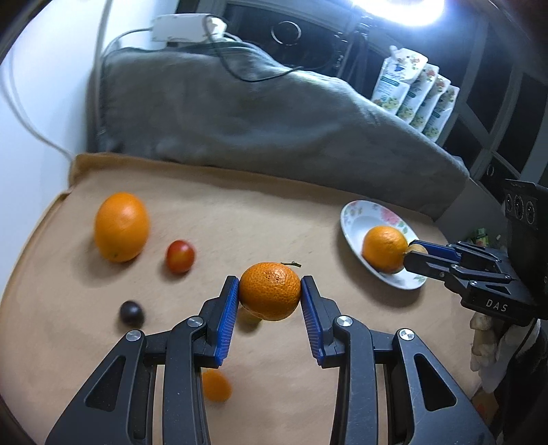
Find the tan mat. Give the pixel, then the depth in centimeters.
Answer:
[274,212], 30.8 centimeters

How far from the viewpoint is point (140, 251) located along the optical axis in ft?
0.662

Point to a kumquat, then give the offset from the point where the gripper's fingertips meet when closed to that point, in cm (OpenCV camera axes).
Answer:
[215,386], offset (-4.0, 8.5, -0.9)

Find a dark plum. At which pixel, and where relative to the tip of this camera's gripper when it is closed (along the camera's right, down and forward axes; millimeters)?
(131,312), offset (-117, 37, 9)

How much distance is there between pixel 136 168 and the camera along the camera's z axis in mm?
275

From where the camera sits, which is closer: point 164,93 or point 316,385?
point 316,385

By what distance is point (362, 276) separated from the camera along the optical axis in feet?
0.870

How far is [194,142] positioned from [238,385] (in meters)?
0.308

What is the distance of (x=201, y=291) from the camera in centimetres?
19.5

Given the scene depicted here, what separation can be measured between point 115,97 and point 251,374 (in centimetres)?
40.5

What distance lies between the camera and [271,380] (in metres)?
0.149

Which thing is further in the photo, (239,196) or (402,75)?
(402,75)

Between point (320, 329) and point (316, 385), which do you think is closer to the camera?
point (320, 329)

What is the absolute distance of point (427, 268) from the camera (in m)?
0.140

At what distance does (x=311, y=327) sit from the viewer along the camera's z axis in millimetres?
83

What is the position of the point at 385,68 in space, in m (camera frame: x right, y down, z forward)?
(0.324, -0.446, 0.394)

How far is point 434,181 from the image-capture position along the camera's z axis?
37.7cm

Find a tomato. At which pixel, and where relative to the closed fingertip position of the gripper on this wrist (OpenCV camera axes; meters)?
(179, 256), offset (-0.088, -0.007, 0.062)

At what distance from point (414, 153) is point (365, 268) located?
0.260 m

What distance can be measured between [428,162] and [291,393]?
18.70 inches

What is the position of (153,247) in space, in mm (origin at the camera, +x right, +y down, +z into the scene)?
(-131, 22, 211)

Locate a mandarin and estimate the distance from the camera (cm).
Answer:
[269, 290], 10.3 cm
